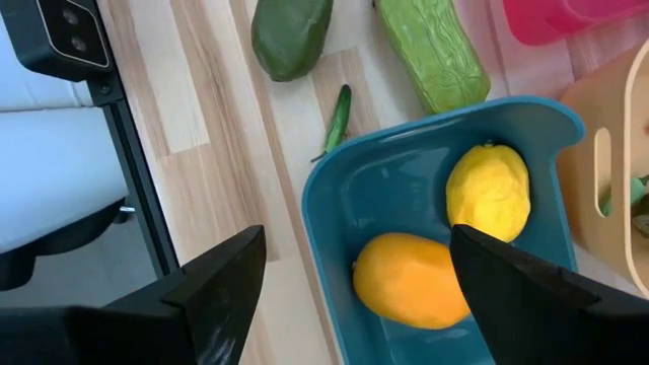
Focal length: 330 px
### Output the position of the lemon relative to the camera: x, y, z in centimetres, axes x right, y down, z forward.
(9.4, 0.3, 19.1)

